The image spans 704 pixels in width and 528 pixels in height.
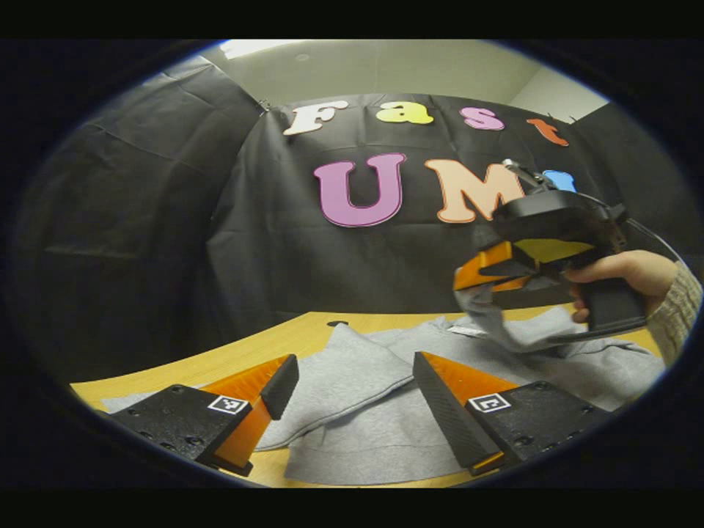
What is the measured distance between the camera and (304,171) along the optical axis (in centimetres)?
76.2

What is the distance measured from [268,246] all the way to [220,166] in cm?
41.3

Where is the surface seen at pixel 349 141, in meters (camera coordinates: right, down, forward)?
(-0.012, -0.507, 0.750)

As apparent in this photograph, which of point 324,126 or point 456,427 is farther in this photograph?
point 324,126

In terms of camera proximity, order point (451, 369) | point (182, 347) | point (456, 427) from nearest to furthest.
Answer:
point (456, 427)
point (451, 369)
point (182, 347)

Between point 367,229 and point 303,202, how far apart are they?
0.791 ft

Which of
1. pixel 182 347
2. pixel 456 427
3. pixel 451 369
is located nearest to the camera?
pixel 456 427

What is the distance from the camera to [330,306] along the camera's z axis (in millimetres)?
745

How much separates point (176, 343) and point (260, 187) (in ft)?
2.251

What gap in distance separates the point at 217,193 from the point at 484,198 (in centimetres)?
93.8

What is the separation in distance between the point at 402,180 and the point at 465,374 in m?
0.707

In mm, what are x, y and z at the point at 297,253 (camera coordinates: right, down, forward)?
(-179, -40, 752)

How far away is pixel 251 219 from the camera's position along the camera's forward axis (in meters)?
0.763

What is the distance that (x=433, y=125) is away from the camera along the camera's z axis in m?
0.717

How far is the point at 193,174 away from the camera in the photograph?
1.995 ft

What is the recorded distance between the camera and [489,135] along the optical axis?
67.1cm

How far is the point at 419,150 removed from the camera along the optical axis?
2.321 ft

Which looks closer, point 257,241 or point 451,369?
point 451,369

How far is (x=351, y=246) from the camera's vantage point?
74.7cm

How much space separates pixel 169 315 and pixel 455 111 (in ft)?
4.384

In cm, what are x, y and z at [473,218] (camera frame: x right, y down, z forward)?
(37.5, -16.5, 64.7)

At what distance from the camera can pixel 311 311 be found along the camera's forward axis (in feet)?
2.457
